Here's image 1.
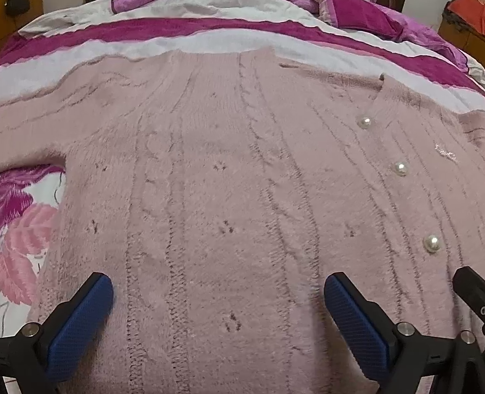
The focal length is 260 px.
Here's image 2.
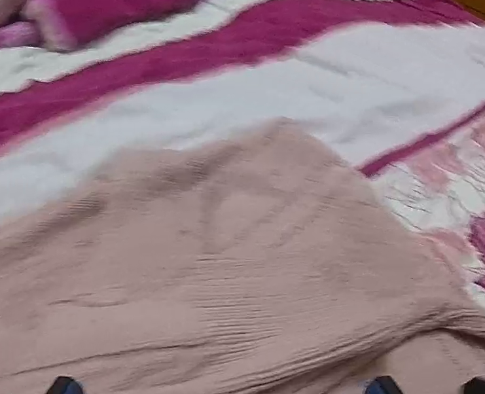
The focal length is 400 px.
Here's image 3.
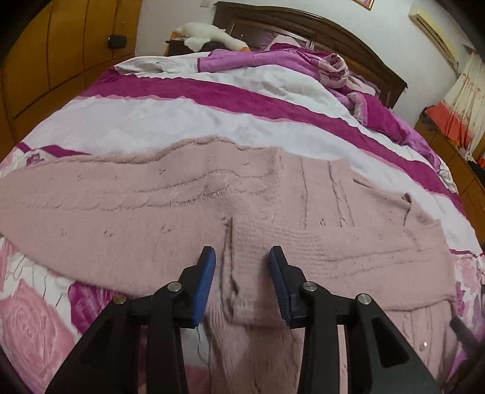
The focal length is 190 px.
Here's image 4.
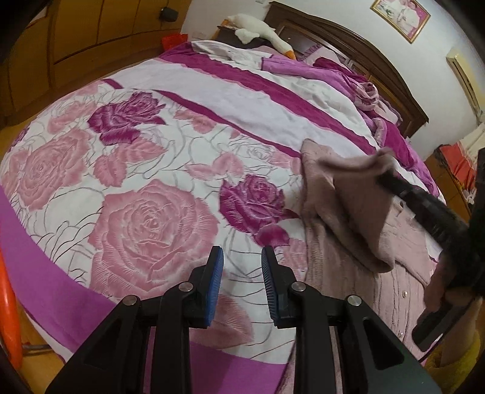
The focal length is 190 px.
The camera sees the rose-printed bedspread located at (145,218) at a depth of 15 cm.
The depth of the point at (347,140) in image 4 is 40 cm.
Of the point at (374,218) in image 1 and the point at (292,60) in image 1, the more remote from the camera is the point at (292,60) in image 1.
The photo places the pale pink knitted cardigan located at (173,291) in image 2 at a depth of 20 cm.
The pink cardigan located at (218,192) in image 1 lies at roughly 15 cm from the camera.
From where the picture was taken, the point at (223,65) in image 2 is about 43 cm away.
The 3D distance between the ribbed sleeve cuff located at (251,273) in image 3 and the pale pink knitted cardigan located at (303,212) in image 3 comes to 8 cm.
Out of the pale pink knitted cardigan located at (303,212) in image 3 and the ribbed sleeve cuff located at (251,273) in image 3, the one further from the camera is the pale pink knitted cardigan.
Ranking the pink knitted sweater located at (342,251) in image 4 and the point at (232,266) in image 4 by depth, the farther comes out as the pink knitted sweater located at (342,251) in image 4.
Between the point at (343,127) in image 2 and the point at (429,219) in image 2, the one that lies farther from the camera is the point at (343,127) in image 2.
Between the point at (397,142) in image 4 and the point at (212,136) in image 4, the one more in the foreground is the point at (212,136) in image 4.
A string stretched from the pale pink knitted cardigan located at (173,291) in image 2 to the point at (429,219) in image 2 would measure 17 cm.
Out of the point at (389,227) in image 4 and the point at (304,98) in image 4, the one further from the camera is the point at (304,98) in image 4.
